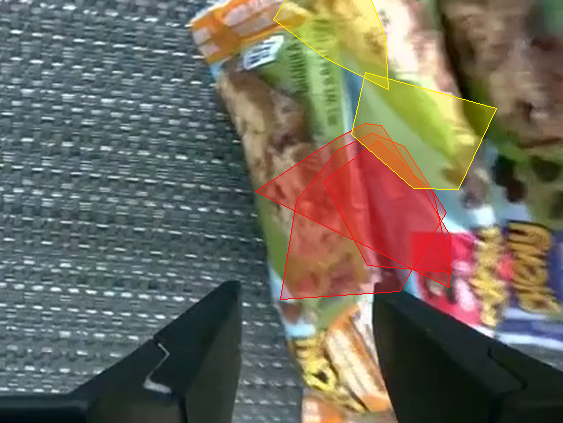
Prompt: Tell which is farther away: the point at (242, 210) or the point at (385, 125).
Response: The point at (242, 210).

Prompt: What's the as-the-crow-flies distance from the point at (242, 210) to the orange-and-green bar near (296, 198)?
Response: Around 3.2cm.

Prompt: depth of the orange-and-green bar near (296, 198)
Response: Around 10.8cm.

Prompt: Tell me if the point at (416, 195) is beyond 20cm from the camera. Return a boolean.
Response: False

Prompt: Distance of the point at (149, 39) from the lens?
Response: Around 12.0cm.

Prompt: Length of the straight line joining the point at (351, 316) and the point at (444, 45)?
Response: Around 7.7cm.

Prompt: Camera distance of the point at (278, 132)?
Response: Around 10.5cm.

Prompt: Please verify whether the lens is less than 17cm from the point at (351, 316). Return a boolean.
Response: True

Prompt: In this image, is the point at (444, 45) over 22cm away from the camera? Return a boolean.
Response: False

